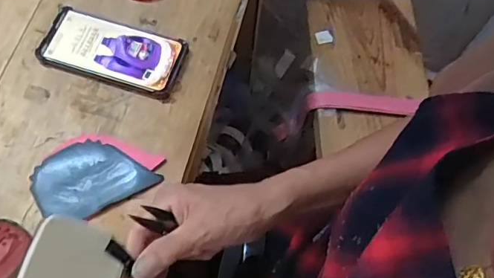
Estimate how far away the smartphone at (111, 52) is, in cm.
56.0
